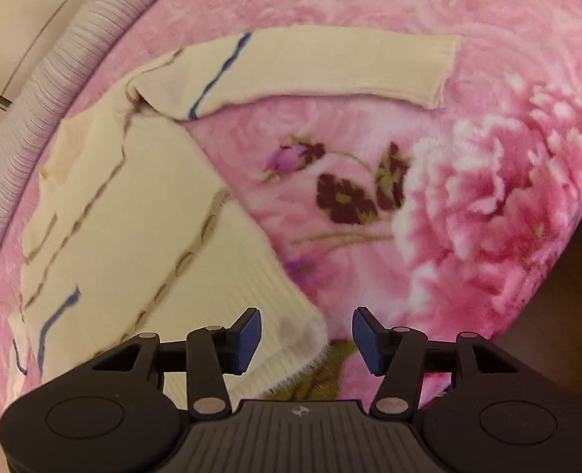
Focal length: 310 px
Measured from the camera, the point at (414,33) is 0.212 m away.
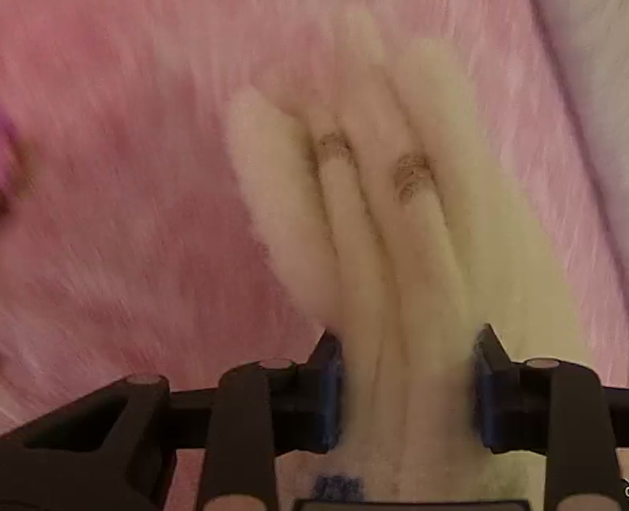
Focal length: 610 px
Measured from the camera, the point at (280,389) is 0.104 m away.
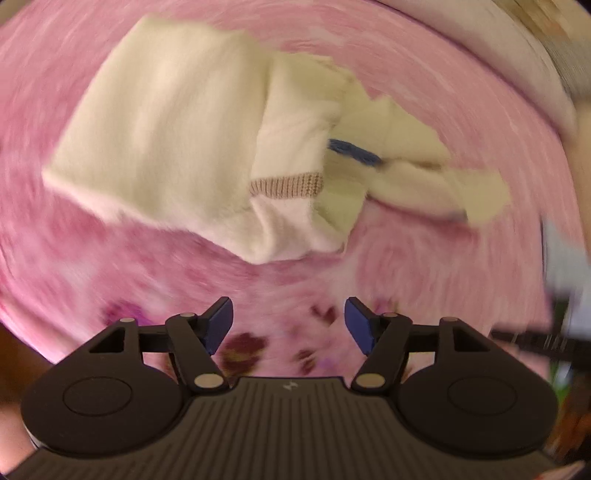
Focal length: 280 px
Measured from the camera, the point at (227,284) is 0.270 m away.
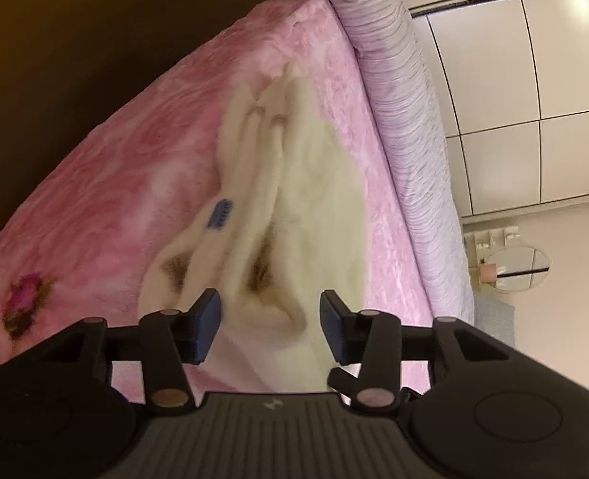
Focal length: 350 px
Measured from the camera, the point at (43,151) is 0.618 m away.
